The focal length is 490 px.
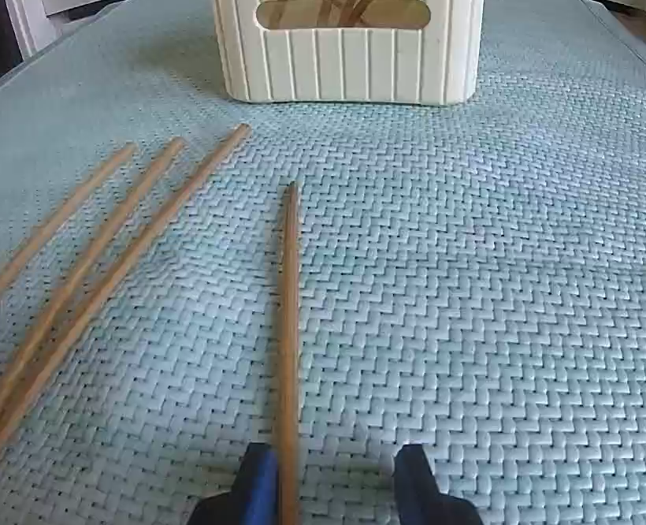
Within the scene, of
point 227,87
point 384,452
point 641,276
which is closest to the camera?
point 384,452

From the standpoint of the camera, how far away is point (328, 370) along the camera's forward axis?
0.488ft

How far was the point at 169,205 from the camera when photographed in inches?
8.44

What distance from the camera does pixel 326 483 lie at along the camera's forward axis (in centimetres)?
12.1

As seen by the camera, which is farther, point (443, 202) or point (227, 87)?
point (227, 87)

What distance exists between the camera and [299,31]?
0.259m

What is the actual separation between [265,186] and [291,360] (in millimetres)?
99

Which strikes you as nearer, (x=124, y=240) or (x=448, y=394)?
(x=448, y=394)

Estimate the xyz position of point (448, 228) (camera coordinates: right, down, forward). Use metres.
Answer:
(0.052, -0.015, 0.199)

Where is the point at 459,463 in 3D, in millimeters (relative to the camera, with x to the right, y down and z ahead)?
(38, 55, 122)

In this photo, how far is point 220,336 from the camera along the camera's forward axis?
16.0 centimetres

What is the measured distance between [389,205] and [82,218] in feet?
0.493

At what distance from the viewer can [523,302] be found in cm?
16.5

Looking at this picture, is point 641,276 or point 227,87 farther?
point 227,87

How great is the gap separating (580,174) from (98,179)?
259mm

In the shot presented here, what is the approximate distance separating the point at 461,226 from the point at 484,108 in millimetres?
122

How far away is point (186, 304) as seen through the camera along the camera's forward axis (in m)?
0.170

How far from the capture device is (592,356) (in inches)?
5.71

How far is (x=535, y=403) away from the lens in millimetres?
134

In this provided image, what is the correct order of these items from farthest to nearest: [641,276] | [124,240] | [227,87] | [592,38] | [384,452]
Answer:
[592,38] → [227,87] → [124,240] → [641,276] → [384,452]

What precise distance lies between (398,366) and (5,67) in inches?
38.42

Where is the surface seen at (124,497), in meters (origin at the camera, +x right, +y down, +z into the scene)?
(-0.058, 0.065, 0.118)

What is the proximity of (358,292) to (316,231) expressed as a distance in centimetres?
4.0
